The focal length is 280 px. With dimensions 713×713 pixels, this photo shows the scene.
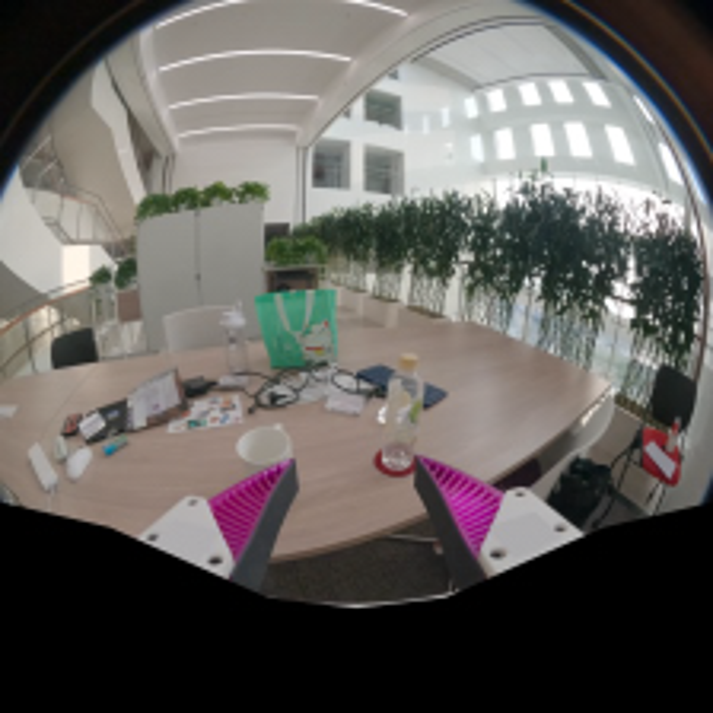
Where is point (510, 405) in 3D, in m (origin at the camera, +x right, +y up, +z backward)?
(0.439, -0.145, -0.700)

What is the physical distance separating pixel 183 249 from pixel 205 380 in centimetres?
256.2

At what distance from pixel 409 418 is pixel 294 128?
9888 mm

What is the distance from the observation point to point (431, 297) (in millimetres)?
3475

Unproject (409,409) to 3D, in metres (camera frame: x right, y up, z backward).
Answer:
(0.086, -0.089, -0.450)

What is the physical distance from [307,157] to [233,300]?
24.064 feet

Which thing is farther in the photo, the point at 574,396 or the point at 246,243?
the point at 246,243

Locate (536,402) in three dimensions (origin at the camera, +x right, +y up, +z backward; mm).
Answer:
(542, -144, -707)

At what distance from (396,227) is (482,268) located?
56.90 inches

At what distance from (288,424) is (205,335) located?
80.8cm

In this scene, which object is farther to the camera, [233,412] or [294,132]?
[294,132]

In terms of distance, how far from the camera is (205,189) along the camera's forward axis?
8.040ft

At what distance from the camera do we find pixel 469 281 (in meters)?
2.850

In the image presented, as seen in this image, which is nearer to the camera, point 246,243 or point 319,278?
point 246,243

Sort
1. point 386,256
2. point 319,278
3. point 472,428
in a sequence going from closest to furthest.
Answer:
point 472,428
point 319,278
point 386,256

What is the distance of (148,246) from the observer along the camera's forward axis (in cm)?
224.4

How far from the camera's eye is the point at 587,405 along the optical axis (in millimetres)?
654

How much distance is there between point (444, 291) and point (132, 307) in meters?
3.816

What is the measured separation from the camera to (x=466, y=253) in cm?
282.5

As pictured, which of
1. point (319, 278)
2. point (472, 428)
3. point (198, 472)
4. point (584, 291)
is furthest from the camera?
point (319, 278)

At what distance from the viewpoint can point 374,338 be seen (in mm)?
1243

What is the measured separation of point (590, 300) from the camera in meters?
1.539

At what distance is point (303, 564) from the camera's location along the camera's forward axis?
89.9cm
